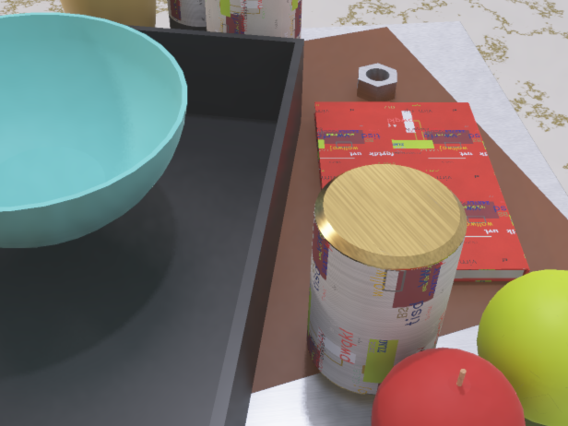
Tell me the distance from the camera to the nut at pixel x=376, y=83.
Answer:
23.6 in.
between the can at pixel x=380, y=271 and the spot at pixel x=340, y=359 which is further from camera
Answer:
The spot at pixel x=340, y=359.
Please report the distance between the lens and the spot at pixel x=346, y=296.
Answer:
13.7 in.
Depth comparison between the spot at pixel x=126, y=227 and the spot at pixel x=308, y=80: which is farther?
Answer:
The spot at pixel x=308, y=80.
